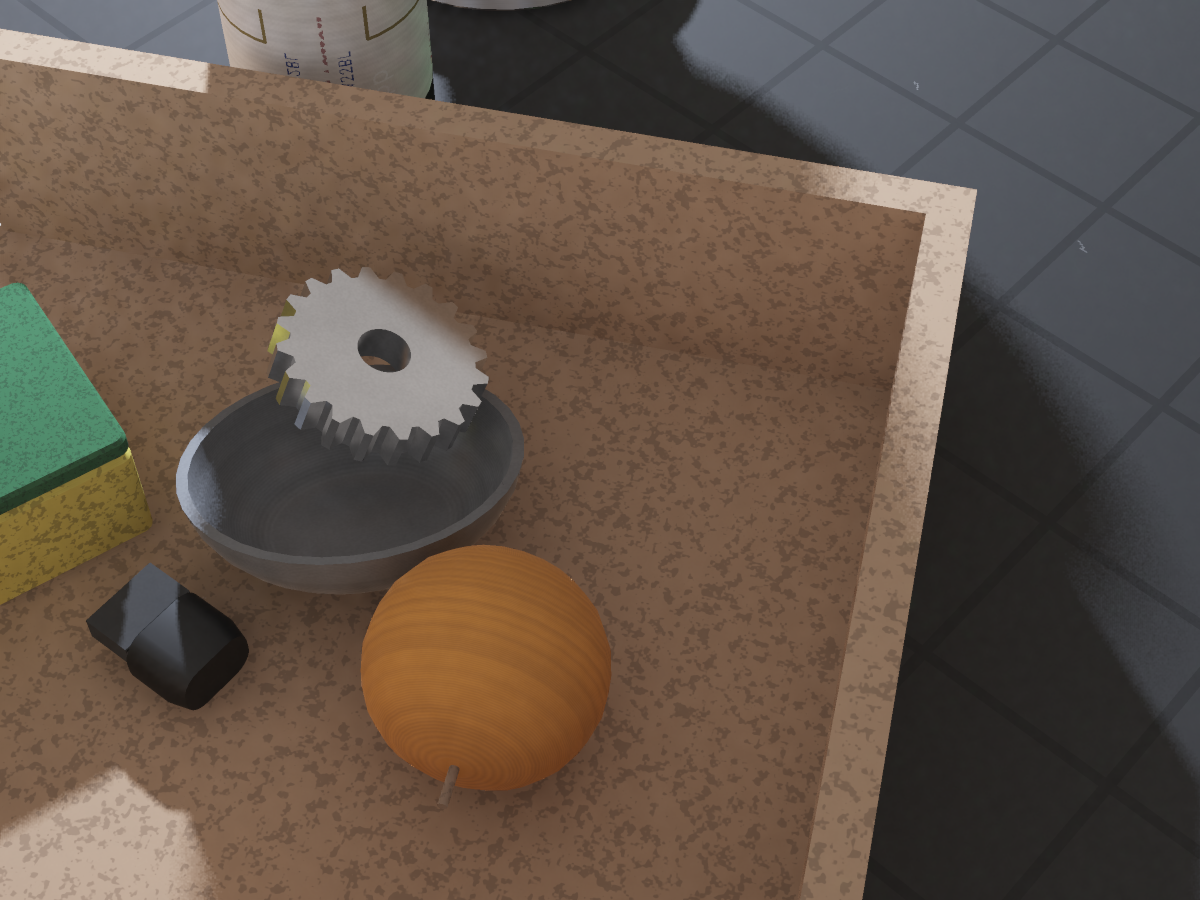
Question: Answer this for the image: the point at (x=882, y=169) closer to the camera than the bowl at (x=340, y=496)?
Answer: no

Question: Answer this for the image: the plug at (x=170, y=638) closer to the camera than the point at (x=485, y=85)?
Answer: yes

Question: What depth would a depth sensor at the camera report for the point at (x=322, y=511)?
Answer: 50.7 cm

Question: Say whether the point at (x=136, y=687) is located less than 29 cm from the camera that shot this.
Answer: no

Question: From where this photo was taken, how far away is the gear at (x=364, y=394)?
Answer: 48.3 cm

Question: Where along the depth axis is the point at (x=361, y=607), counting from the camera?
Answer: 49.6 cm

Question: How far do you reckon the point at (x=136, y=687) is from the gear at (x=364, y=394)?
Answer: 9.5 cm

Question: distance camera the point at (x=663, y=840)
Answer: 45.5 cm

